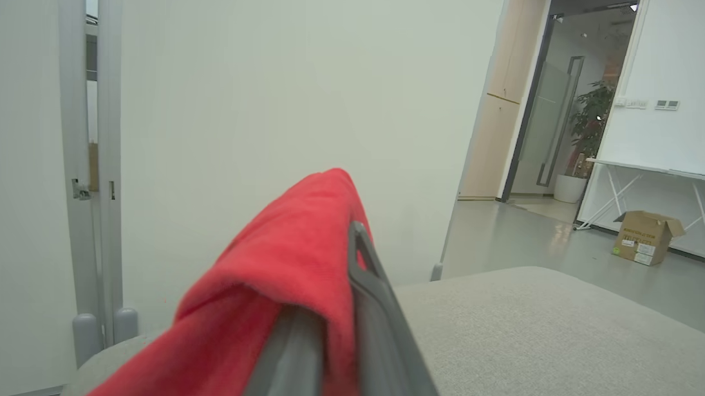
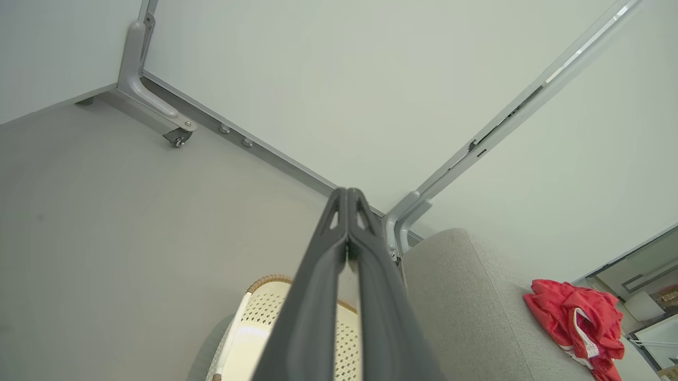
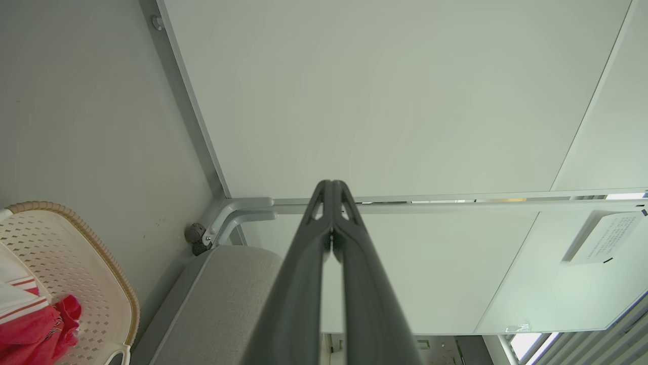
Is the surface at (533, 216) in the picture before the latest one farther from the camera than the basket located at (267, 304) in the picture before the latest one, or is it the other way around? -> The surface at (533, 216) in the picture before the latest one.
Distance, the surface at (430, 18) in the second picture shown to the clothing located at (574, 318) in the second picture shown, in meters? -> Around 0.72 metres.
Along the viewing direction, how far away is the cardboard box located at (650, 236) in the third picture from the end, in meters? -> Around 2.24 metres.
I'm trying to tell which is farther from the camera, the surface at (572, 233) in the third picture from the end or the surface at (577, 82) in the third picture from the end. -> The surface at (577, 82) in the third picture from the end.
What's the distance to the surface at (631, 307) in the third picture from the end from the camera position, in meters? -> Around 0.71 metres.
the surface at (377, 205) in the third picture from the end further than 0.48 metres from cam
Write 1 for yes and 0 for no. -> 1
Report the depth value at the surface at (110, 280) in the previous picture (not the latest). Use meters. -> Around 0.44 metres.
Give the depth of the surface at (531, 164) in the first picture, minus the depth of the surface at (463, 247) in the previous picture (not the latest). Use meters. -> 3.30 metres.
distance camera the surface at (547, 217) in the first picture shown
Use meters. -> Around 3.38 metres.
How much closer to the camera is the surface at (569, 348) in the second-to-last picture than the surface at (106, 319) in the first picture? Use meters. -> 0.11 metres.
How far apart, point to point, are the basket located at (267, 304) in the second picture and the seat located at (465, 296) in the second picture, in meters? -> Around 0.42 metres.
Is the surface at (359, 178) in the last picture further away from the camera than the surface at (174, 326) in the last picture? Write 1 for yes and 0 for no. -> 1
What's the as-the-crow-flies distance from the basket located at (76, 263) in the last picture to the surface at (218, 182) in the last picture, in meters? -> Around 0.61 metres.
